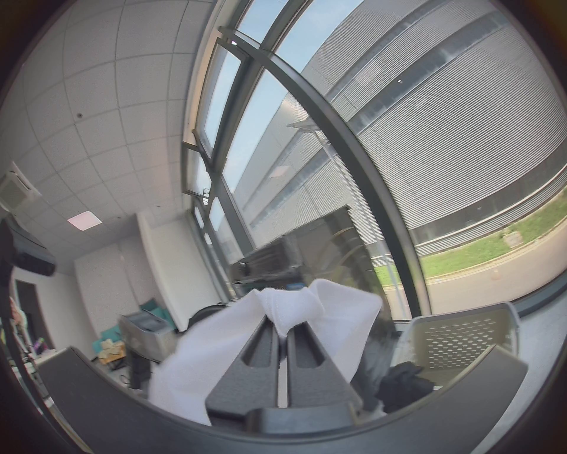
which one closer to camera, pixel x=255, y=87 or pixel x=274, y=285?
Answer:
pixel x=274, y=285
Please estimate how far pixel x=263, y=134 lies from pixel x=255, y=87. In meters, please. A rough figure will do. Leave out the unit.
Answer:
0.44
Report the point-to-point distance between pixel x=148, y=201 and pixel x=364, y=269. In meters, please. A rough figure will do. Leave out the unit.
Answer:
4.15
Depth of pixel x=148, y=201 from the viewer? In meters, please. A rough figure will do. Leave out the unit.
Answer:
2.80
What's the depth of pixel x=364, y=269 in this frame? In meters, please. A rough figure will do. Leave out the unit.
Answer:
0.55
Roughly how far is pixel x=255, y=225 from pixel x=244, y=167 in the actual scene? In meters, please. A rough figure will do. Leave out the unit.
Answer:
0.62
